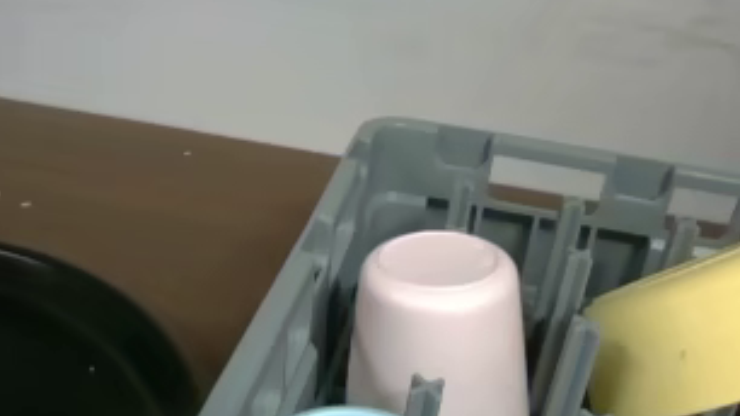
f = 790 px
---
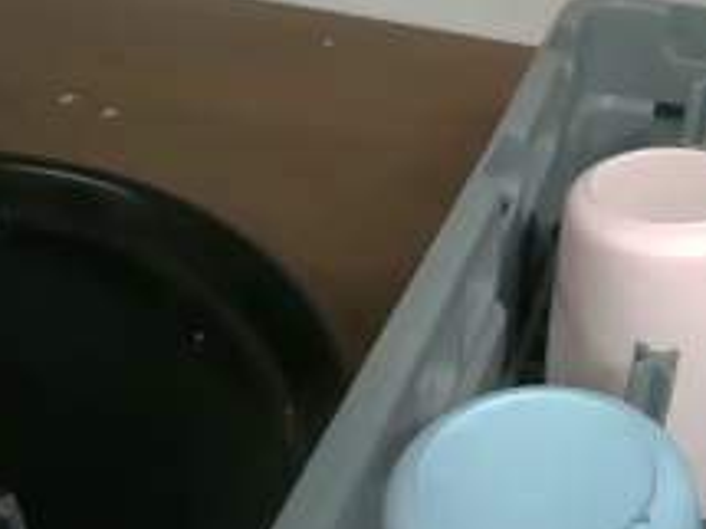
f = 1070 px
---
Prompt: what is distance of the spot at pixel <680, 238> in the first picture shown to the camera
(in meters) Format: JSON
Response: {"value_m": 0.428}

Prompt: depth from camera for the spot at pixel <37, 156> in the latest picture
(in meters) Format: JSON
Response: {"value_m": 0.506}

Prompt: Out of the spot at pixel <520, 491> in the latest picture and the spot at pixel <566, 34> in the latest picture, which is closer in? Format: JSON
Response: {"value": "spot at pixel <520, 491> in the latest picture"}

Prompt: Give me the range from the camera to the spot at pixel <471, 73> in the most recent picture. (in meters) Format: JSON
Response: {"value_m": 0.589}

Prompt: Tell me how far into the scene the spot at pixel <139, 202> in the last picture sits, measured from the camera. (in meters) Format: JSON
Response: {"value_m": 0.439}

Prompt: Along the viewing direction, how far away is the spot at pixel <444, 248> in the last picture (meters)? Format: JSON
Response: {"value_m": 0.267}

